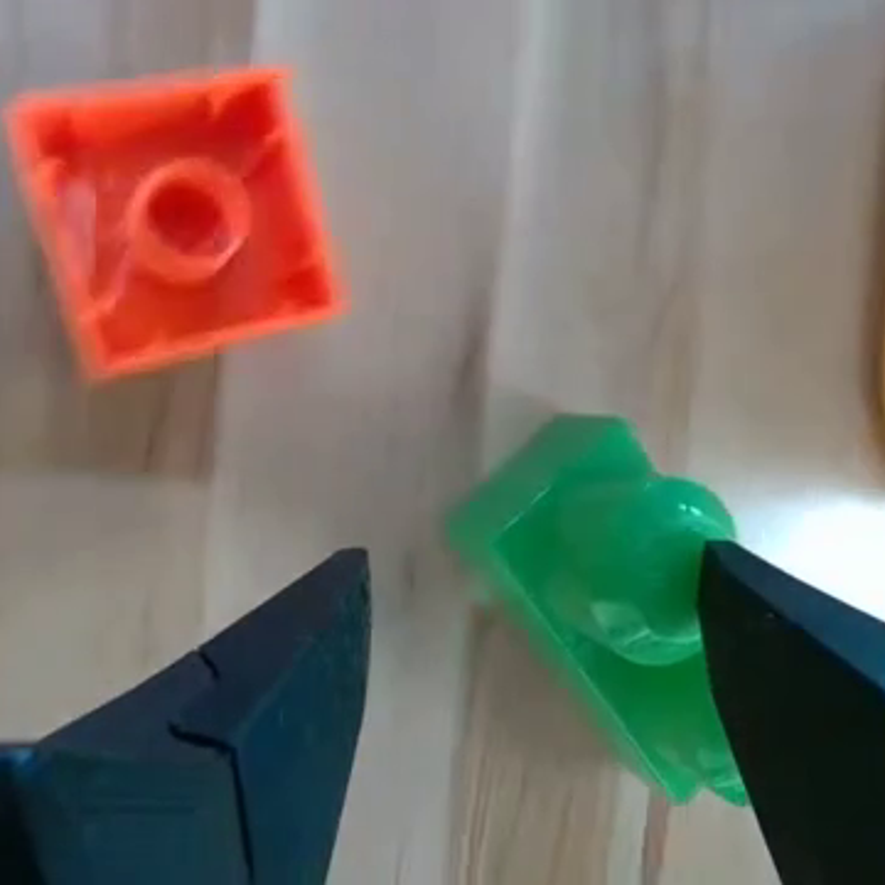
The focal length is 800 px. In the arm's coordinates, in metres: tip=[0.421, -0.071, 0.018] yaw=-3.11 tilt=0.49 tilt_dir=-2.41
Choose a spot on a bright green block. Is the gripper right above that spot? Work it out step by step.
Bright green block: pixel (583, 529)
Going straight down, the gripper lands at: (506, 566)
Offset right in the image ≈ 0.008 m
Offset up in the image ≈ 0.007 m
Image right, in the arm's axes = (cos(yaw), sin(yaw)) = (cos(-3.11), sin(-3.11)) = (-1.000, -0.032)
Image up, in the arm's axes = (-sin(yaw), cos(yaw)) = (0.032, -1.000)
Move = offset right × image right + offset up × image up = 0.008 × (-1.000, -0.032) + 0.007 × (0.032, -1.000) = (-0.008, -0.007) m
Target = tip + move = (0.421, -0.071) + (-0.008, -0.007) = (0.413, -0.078) m
Distance to move = √((-0.008)² + (-0.007)²) = 0.011 m
Lined up (within 0.02 m)? 0.011 < 0.02, so yes
